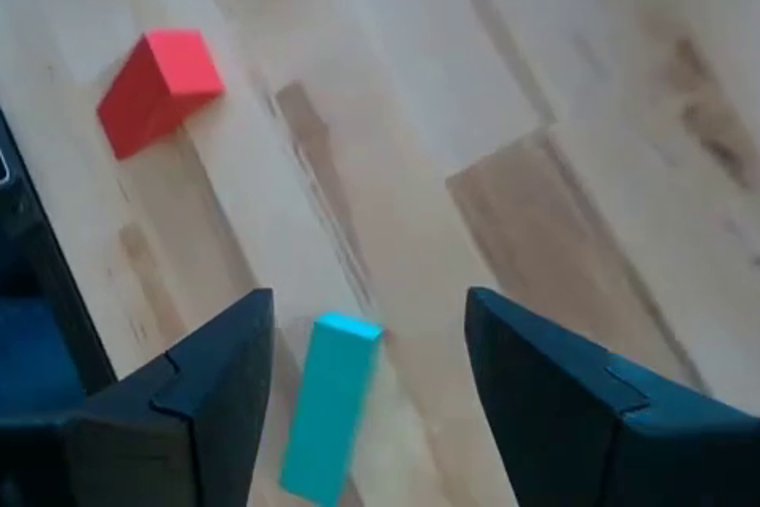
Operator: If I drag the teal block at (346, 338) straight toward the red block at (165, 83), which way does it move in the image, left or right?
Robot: left
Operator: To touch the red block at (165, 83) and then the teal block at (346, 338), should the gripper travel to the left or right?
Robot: right
